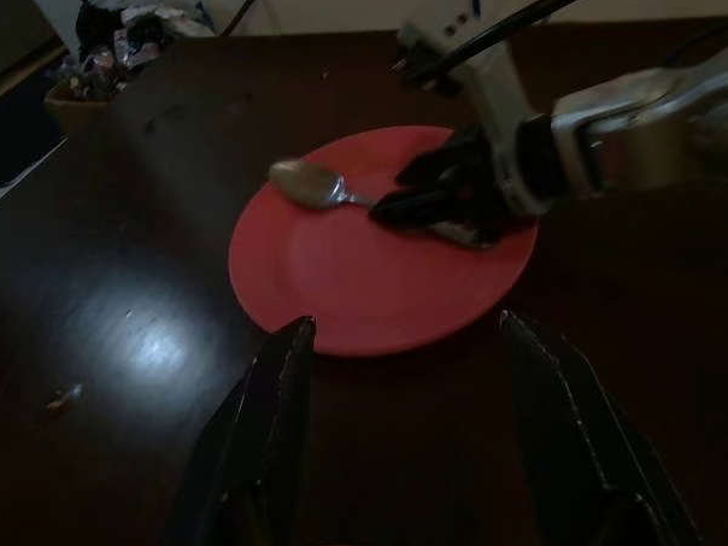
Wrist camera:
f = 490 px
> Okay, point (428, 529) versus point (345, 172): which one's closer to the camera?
point (428, 529)
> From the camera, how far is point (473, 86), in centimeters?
25.9
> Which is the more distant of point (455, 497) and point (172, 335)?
point (172, 335)
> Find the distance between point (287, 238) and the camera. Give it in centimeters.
37.1
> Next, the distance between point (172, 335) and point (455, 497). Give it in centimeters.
21.6
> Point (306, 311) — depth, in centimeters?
31.4
